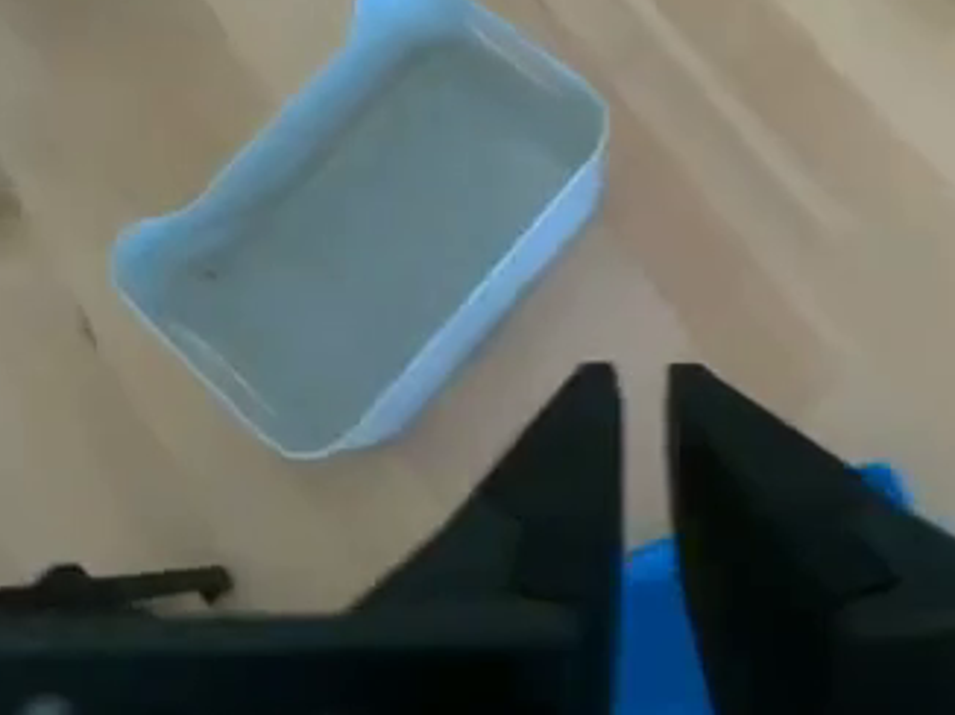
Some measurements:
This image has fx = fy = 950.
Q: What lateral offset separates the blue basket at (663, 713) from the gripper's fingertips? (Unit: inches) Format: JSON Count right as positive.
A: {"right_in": 1.2}
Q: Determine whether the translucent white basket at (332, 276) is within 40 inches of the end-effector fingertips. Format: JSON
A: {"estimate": true}
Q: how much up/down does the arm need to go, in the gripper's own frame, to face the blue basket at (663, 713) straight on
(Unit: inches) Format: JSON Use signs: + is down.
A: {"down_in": 10.5}
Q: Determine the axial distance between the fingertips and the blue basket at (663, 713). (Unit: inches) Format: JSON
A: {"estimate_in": 8.1}
